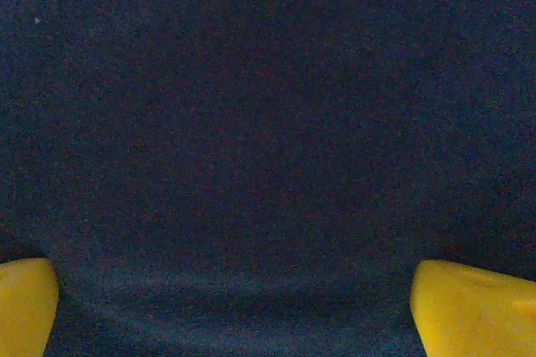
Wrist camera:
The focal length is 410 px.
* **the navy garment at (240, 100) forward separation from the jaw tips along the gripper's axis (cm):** 0.8
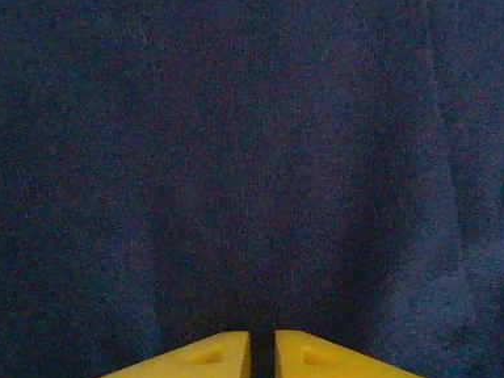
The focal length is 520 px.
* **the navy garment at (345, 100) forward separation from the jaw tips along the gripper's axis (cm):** 1.6
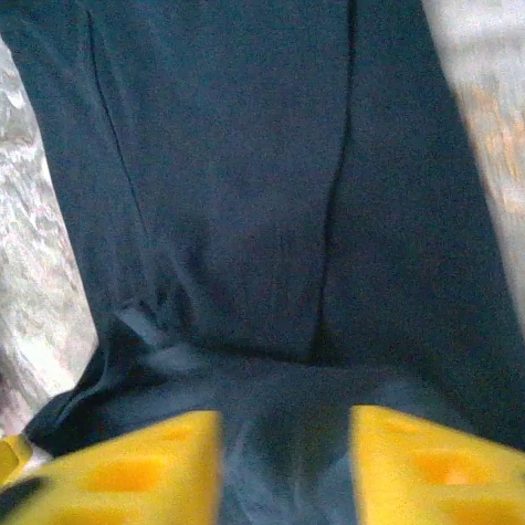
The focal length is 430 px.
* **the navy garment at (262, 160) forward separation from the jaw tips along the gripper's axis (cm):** 12.3
